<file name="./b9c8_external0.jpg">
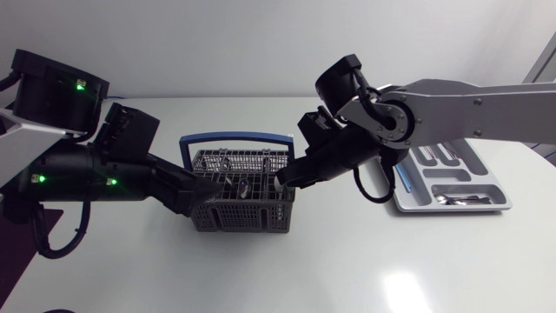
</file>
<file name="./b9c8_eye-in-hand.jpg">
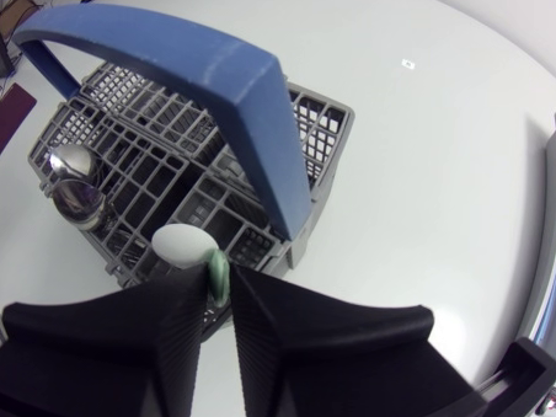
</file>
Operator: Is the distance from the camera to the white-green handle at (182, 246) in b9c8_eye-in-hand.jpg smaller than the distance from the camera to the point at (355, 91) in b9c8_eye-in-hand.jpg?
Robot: yes
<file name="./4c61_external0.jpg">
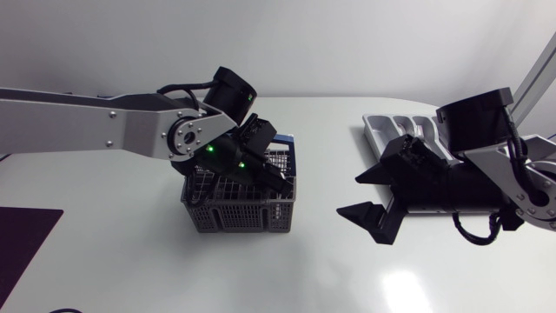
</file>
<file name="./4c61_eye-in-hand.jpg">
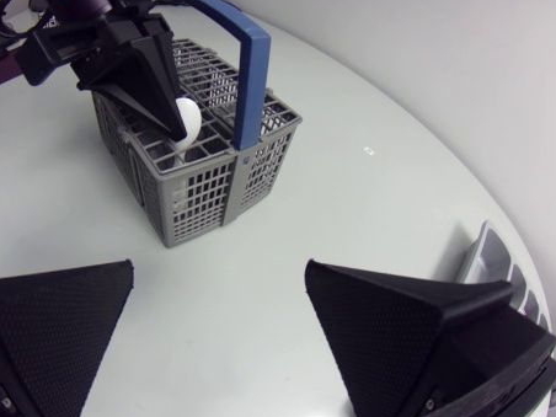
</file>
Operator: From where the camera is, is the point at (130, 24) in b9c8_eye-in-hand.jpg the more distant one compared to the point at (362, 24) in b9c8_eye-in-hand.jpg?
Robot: no
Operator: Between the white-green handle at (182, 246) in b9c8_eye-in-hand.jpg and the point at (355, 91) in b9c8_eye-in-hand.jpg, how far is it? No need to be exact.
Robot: 28cm
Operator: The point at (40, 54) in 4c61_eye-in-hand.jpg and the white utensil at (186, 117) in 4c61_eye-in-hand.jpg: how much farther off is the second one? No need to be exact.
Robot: Around 9cm deeper.
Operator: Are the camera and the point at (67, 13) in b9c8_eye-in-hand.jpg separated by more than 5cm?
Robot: yes
